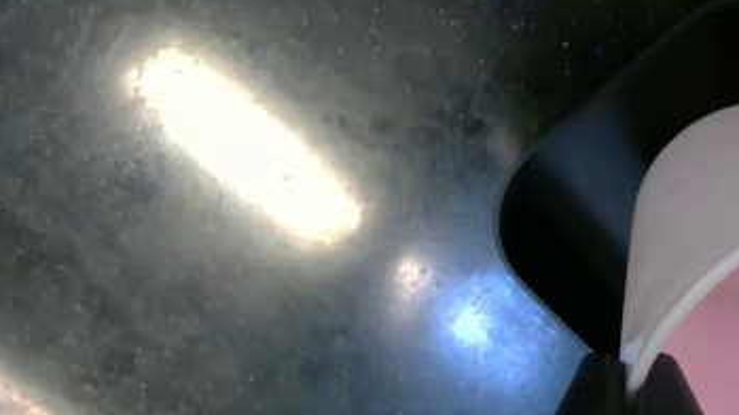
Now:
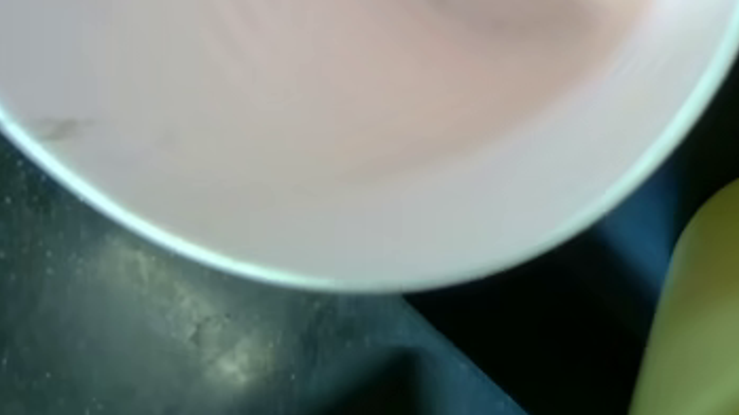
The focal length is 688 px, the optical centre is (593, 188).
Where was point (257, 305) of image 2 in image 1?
out of view
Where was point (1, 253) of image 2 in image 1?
out of view
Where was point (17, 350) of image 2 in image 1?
out of view
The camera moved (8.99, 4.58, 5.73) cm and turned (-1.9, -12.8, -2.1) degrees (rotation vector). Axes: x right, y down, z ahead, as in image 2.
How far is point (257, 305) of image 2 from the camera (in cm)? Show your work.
Same point in image 1: out of view, so can't triangulate
Estimated depth ≈ 17.0 cm
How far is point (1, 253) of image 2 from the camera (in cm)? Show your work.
Same point in image 1: out of view, so can't triangulate
Estimated depth ≈ 16.8 cm
